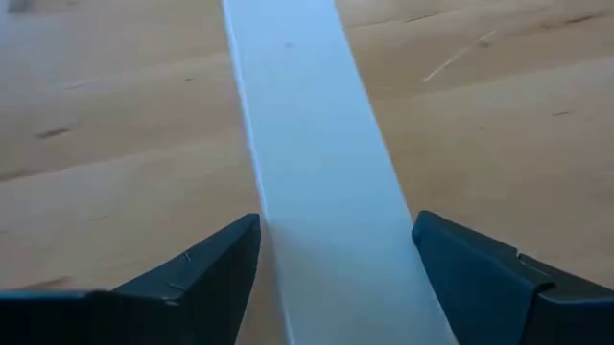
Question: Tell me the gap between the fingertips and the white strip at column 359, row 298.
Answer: It measures 0.9 inches.

